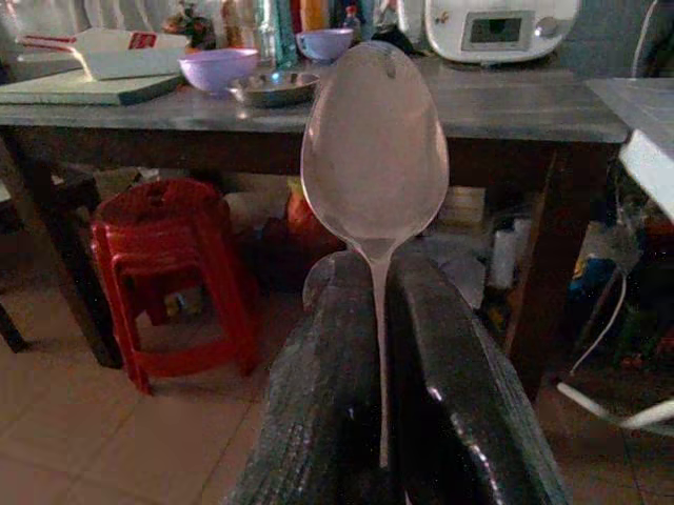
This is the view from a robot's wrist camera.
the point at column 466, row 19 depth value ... 81.4 cm
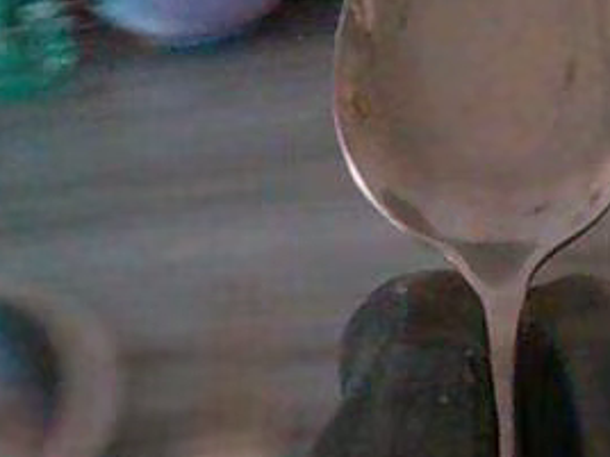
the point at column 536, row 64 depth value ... 11.2 cm
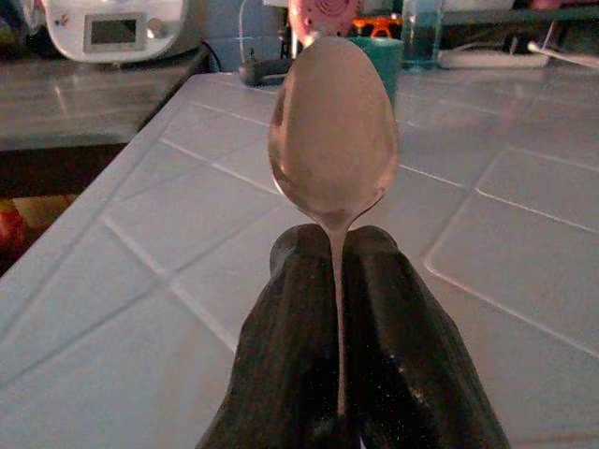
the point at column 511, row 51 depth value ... 64.7 cm
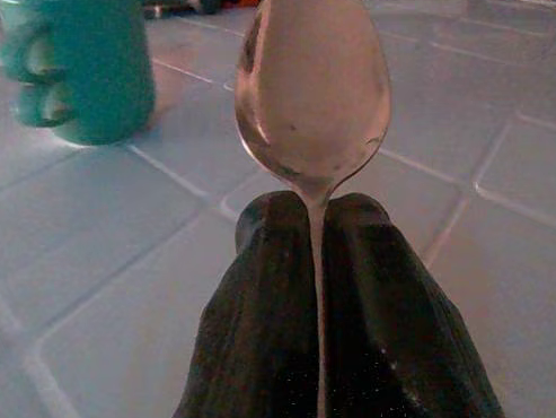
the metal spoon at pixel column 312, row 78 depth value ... 11.3 cm
